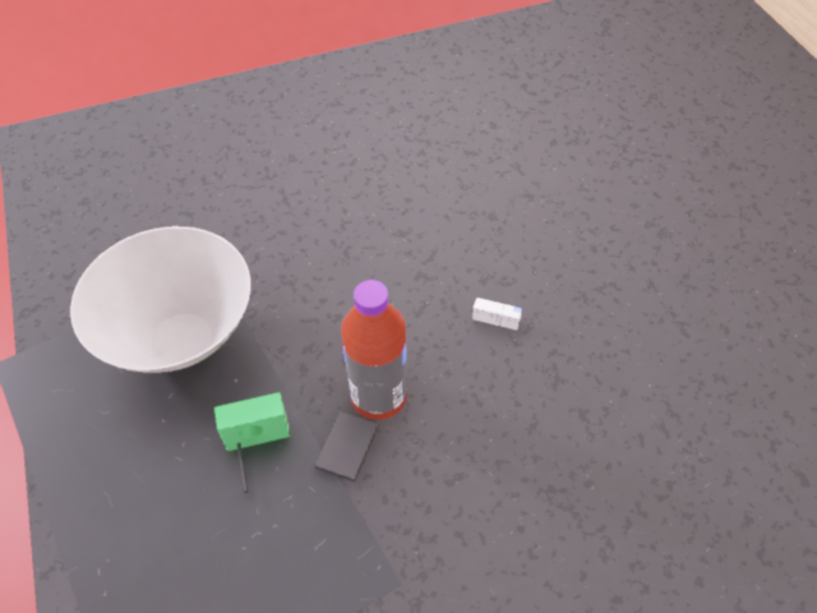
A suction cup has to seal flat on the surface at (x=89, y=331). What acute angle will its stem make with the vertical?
62 deg
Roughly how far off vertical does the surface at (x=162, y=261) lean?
33 deg
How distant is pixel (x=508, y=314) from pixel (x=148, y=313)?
16.2 in
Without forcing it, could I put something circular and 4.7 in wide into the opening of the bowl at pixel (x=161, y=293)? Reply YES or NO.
YES
